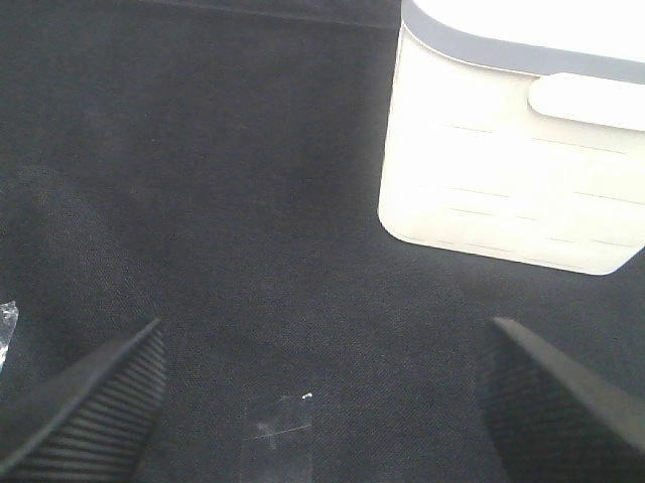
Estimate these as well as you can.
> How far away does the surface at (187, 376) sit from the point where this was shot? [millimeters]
about 355 mm
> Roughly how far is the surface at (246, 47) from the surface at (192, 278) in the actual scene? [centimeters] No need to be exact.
about 33 cm
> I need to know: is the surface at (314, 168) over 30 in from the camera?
no
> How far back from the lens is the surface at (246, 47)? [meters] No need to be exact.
about 0.61 m
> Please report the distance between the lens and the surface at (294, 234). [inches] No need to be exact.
about 17 in
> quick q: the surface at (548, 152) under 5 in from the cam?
no
